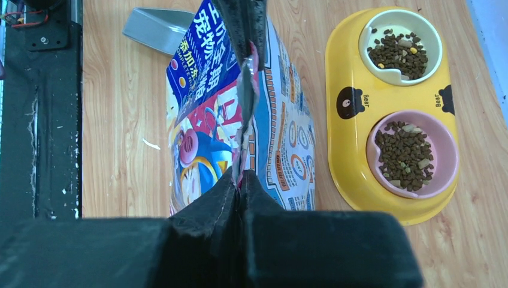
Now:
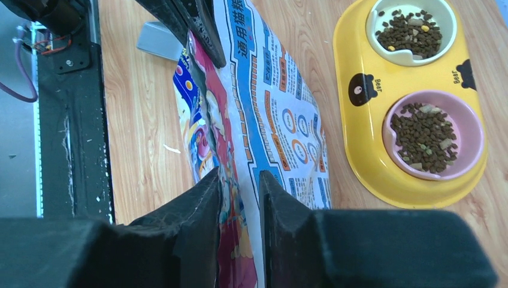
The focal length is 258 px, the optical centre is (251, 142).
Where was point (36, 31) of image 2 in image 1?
[8, 1]
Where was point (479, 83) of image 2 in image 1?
[457, 108]
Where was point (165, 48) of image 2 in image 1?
[153, 38]
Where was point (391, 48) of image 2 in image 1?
[381, 66]
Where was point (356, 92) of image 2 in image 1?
[344, 104]
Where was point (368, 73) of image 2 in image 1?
[357, 87]
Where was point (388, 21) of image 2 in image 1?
[380, 39]
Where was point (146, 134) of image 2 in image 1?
[124, 126]
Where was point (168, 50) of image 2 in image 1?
[156, 40]
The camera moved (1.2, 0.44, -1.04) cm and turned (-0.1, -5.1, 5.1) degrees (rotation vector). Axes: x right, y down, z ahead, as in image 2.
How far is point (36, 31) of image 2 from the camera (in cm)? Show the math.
Match in image 1: (8, 1)
Lens distortion: small
Without the rotation = (8, 1) rotated by (0.1, 5.1, -5.1) degrees = (38, 31)
Parallax in x = 38 - 36 = 2 px, too small to triangulate
Depth by eye: about 50.6 cm
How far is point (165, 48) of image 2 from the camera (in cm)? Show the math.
Match in image 1: (153, 38)
Lens distortion: small
Without the rotation = (153, 38) rotated by (0.1, 5.1, -5.1) degrees = (170, 49)
Parallax in x = 170 - 165 = 5 px, too small to triangulate
Depth by eye: about 45.1 cm
